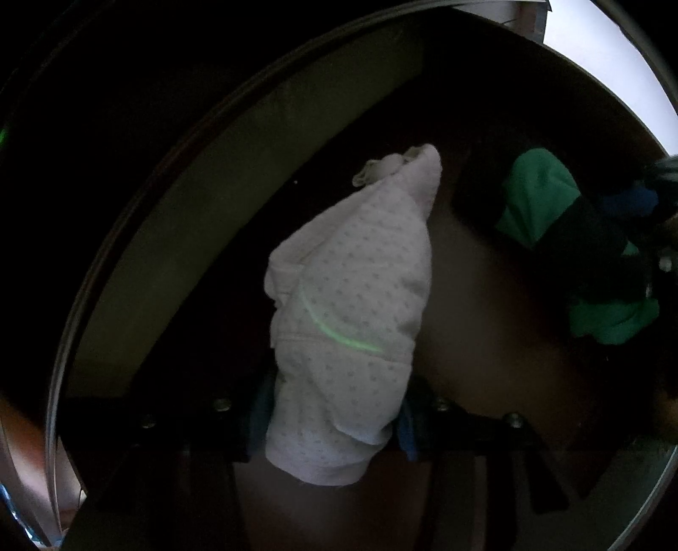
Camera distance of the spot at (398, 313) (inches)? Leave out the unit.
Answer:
2.7
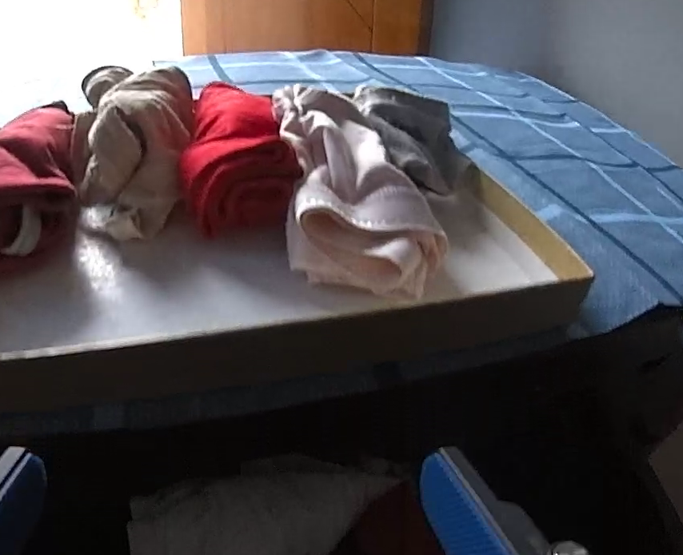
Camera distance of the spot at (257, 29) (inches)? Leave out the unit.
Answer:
50.2
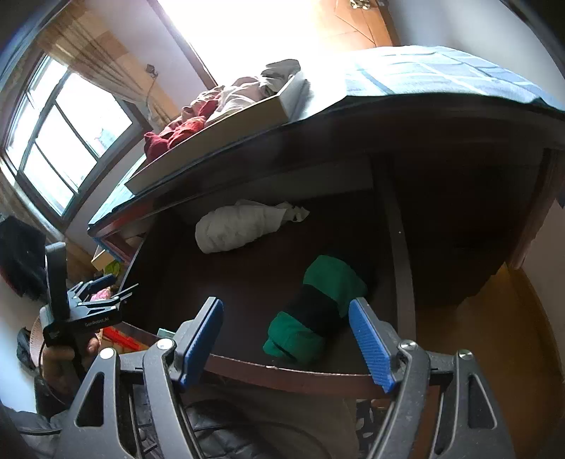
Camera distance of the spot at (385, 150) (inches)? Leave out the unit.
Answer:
7.5
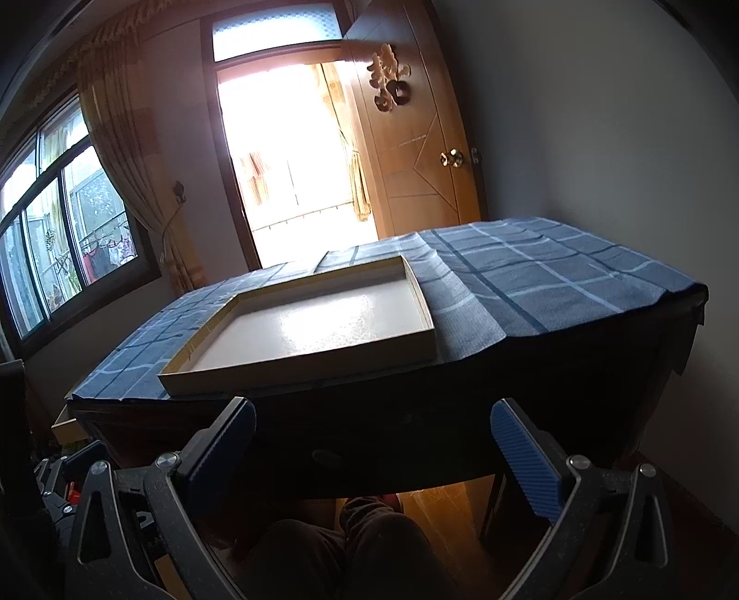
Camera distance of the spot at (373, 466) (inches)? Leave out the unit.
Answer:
11.0
